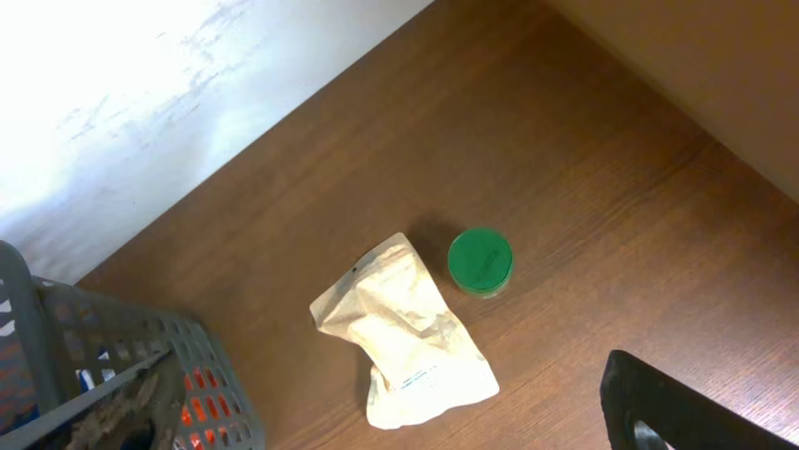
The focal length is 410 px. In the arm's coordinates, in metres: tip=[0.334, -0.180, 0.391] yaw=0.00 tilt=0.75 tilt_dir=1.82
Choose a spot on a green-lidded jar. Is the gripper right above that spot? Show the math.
Green-lidded jar: pixel (481, 255)
Spot straight below the gripper: (472, 353)
Offset right in the image ≈ 0.016 m
Offset up in the image ≈ 0.097 m
Image right, in the arm's axes = (cos(yaw), sin(yaw)) = (cos(0.00), sin(0.00)) = (1.000, 0.000)
Image up, in the arm's axes = (-sin(yaw), cos(yaw)) = (0.000, 1.000)
Move = offset right × image right + offset up × image up = 0.016 × (1.000, 0.000) + 0.097 × (0.000, 1.000) = (0.016, 0.097) m
New position = tip + move = (0.334, -0.180) + (0.016, 0.097) = (0.350, -0.083) m
Length of the move = √(0.016² + 0.097²) = 0.098 m
Lined up (within 0.02 m)? 0.098 ≥ 0.02, so no
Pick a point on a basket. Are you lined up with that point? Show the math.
Basket: pixel (79, 335)
Spot straight below the gripper: (472, 353)
Offset right in the image ≈ -0.297 m
Offset up in the image ≈ 0.011 m
Image right, in the arm's axes = (cos(yaw), sin(yaw)) = (cos(0.00), sin(0.00)) = (1.000, 0.000)
Image up, in the arm's axes = (-sin(yaw), cos(yaw)) = (0.000, 1.000)
Move = offset right × image right + offset up × image up = -0.297 × (1.000, 0.000) + 0.011 × (0.000, 1.000) = (-0.297, 0.011) m
New position = tip + move = (0.334, -0.180) + (-0.297, 0.011) = (0.037, -0.169) m
Length of the move = √((-0.297)² + 0.011²) = 0.297 m
Lined up (within 0.02 m)? 0.297 ≥ 0.02, so no
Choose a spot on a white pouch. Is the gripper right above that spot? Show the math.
White pouch: pixel (381, 308)
Spot straight below the gripper: (472, 353)
Offset right in the image ≈ -0.102 m
Offset up in the image ≈ 0.050 m
Image right, in the arm's axes = (cos(yaw), sin(yaw)) = (cos(0.00), sin(0.00)) = (1.000, 0.000)
Image up, in the arm's axes = (-sin(yaw), cos(yaw)) = (0.000, 1.000)
Move = offset right × image right + offset up × image up = -0.102 × (1.000, 0.000) + 0.050 × (0.000, 1.000) = (-0.102, 0.050) m
New position = tip + move = (0.334, -0.180) + (-0.102, 0.050) = (0.232, -0.130) m
Length of the move = √((-0.102)² + 0.050²) = 0.114 m
Lined up (within 0.02 m)? 0.114 ≥ 0.02, so no
